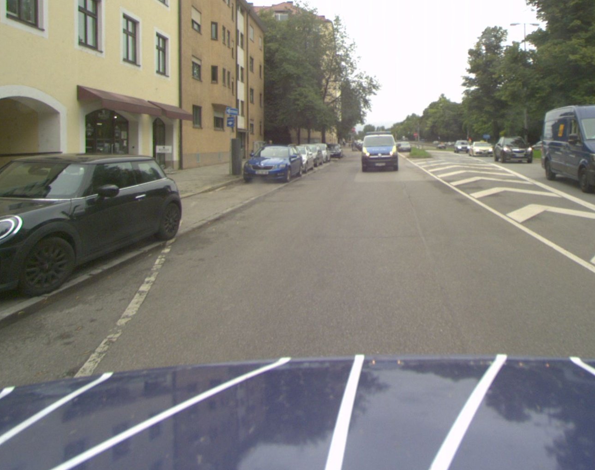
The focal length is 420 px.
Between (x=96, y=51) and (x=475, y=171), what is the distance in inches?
647

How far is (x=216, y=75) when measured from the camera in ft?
98.5

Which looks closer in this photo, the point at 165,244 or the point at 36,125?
the point at 165,244

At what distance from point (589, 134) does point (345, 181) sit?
8.96 m

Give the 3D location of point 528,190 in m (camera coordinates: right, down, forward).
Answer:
(7.24, -1.30, 12.22)

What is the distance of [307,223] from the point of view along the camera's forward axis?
29.6 ft

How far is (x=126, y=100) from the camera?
16386mm

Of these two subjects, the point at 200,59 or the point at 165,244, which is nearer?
the point at 165,244

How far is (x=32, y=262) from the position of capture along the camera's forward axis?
488cm

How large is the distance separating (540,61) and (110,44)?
31660 mm

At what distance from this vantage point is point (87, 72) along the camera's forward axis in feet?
47.4

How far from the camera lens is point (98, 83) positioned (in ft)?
49.4

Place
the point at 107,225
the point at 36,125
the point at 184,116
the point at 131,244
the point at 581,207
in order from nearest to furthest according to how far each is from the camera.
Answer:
the point at 107,225 → the point at 131,244 → the point at 581,207 → the point at 36,125 → the point at 184,116

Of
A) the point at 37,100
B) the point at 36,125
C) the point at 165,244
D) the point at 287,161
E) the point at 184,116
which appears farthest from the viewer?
the point at 184,116

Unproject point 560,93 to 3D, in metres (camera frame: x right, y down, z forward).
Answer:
(19.12, -9.89, 26.73)

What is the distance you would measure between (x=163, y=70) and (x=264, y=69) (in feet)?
72.8

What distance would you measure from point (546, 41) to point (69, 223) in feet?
115

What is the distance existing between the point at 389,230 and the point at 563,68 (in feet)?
92.2

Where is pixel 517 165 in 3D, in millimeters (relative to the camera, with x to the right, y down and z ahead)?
(12233, -3652, 21521)

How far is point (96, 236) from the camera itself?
5.69 metres

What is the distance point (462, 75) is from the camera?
49.9 m

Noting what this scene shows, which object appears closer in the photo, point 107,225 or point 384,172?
point 107,225

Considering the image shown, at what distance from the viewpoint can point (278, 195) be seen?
1372 centimetres
